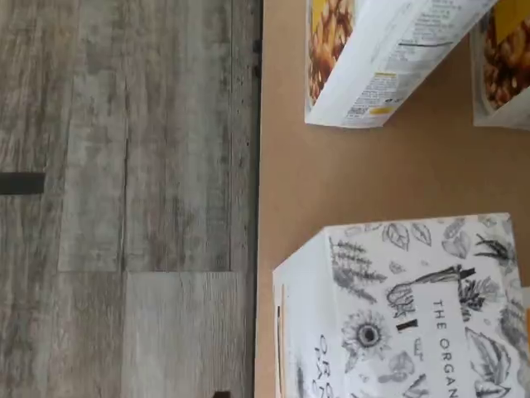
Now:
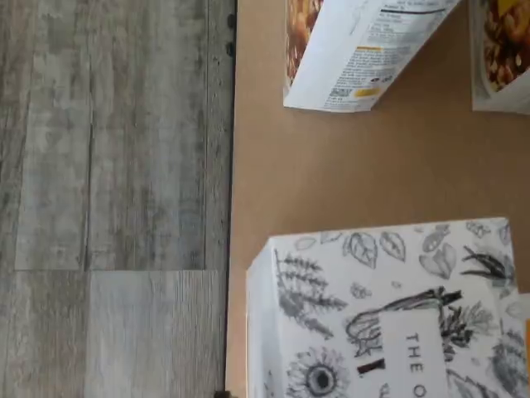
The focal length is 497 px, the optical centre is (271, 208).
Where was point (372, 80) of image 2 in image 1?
[386, 101]
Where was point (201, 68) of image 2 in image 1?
[226, 87]
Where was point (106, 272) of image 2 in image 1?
[141, 273]
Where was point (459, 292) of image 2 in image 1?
[473, 269]
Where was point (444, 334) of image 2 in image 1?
[462, 301]
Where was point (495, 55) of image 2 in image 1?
[494, 78]
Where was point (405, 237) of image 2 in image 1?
[430, 227]
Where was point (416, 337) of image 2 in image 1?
[440, 302]
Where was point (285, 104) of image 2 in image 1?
[306, 120]
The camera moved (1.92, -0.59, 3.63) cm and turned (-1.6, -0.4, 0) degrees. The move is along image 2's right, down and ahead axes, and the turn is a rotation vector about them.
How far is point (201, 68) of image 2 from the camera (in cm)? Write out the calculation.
In image 1: (226, 87)
Lens distortion: small
With the camera's turn undone = (226, 87) rotated by (1.6, 0.4, 0) degrees = (229, 72)
Parallax in x = 229 - 201 = 28 px
Pixels from centre = 229 - 271 = -42 px
Depth = (focal length * move right - pixels from centre * move ahead) / parallax = (497 * 1.92 - (-42) * 3.63) / 28 = (954.24 - (-152.46)) / 28 = 1106.7 / 28 = 39.5 cm
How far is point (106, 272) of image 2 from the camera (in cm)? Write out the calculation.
In image 1: (141, 273)
Lens distortion: small
With the camera's turn undone = (141, 273) rotated by (1.6, 0.4, 0) degrees = (145, 259)
Parallax in x = 145 - 106 = 39 px
Pixels from centre = 145 - 271 = -126 px
Depth = (focal length * move right - pixels from centre * move ahead) / parallax = (497 * 1.92 - (-126) * 3.63) / 39 = (954.24 - (-457.38)) / 39 = 1411.62 / 39 = 36.2 cm
